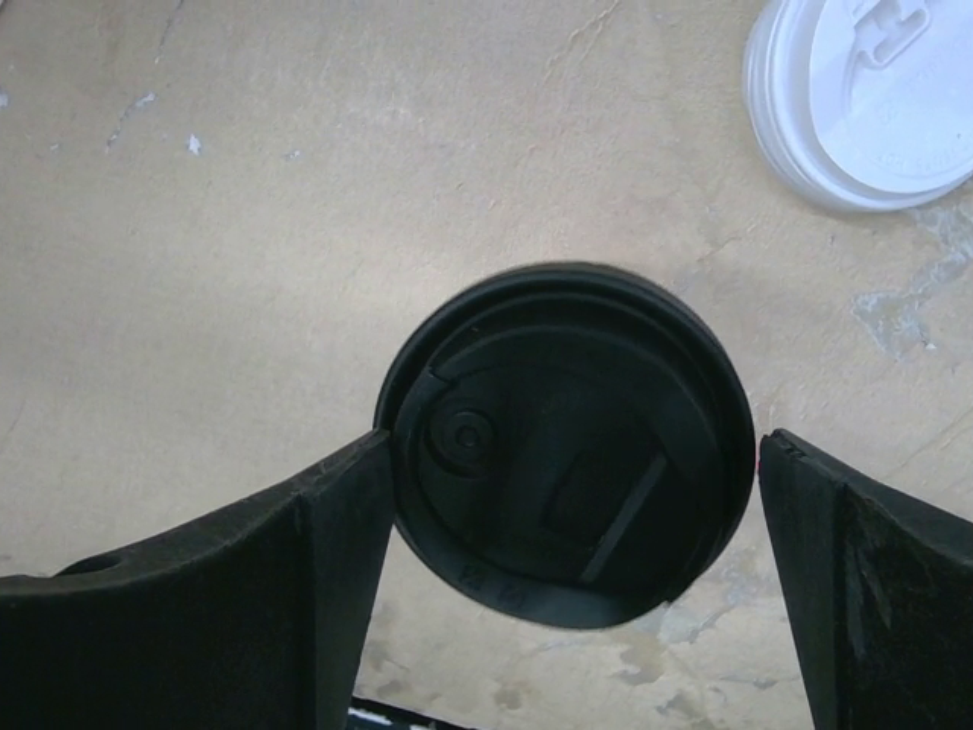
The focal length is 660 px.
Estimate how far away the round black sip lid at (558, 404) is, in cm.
14.6
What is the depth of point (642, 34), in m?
0.225
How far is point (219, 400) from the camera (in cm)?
27.3
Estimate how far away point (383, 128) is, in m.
0.238
